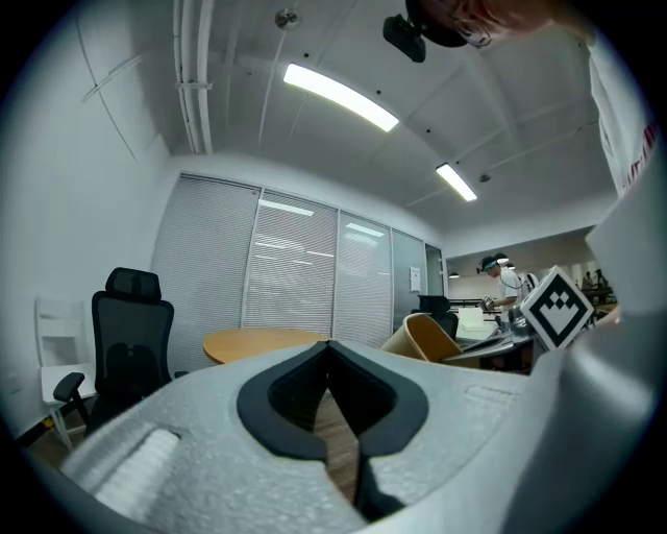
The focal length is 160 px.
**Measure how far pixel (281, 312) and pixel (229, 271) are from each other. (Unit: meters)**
0.74

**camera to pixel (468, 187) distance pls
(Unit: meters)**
2.00

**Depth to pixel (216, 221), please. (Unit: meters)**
1.51

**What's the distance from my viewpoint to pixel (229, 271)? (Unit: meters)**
1.53

